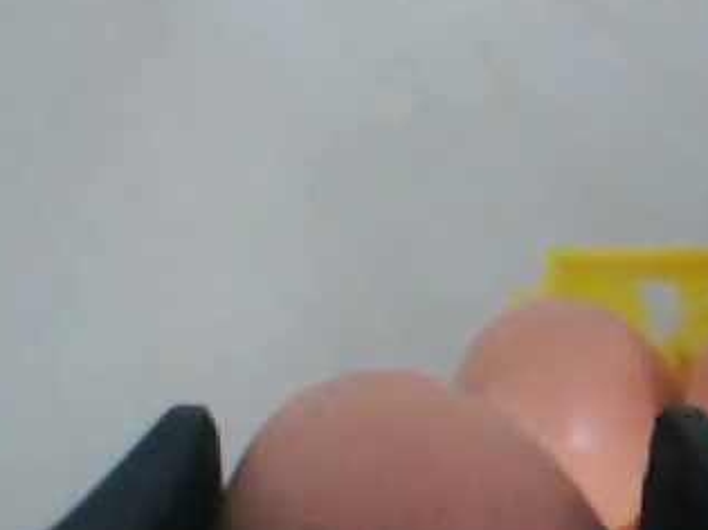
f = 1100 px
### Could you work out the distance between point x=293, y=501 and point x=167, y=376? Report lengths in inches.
10.0

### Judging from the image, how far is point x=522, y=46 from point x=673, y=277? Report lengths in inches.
5.5

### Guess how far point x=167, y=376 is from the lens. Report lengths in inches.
13.6

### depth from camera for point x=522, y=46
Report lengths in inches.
14.1

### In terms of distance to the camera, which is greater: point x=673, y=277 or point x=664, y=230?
point x=664, y=230

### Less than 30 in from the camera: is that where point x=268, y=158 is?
yes

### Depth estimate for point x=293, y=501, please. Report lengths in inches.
3.8

